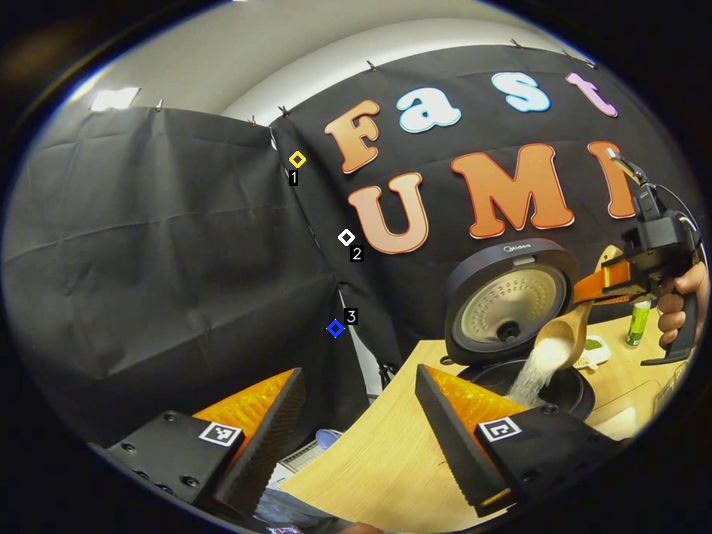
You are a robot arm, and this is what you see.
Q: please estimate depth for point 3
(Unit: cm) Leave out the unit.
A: 107.7
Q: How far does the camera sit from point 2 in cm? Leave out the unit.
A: 104.9
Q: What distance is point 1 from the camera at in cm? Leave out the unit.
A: 103.6
